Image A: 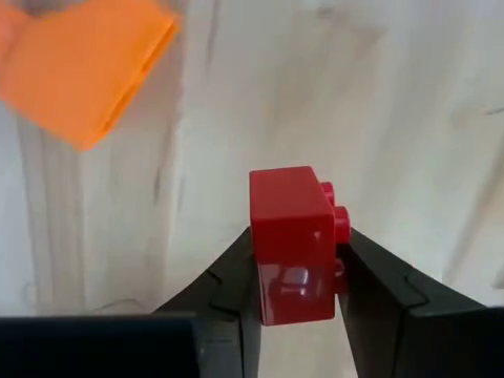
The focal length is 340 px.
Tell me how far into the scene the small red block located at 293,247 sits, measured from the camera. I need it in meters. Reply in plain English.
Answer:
It's about 0.080 m away.
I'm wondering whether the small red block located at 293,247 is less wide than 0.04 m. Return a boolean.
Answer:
True
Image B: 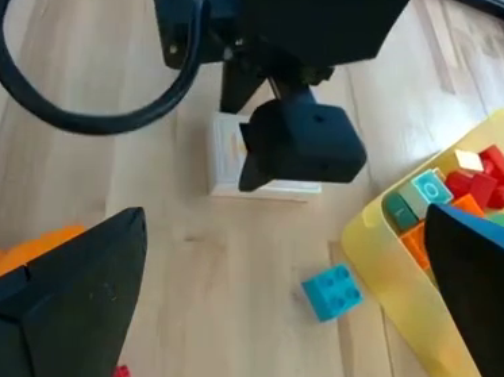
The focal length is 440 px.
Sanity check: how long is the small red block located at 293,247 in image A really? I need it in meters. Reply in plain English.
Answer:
Roughly 0.044 m.
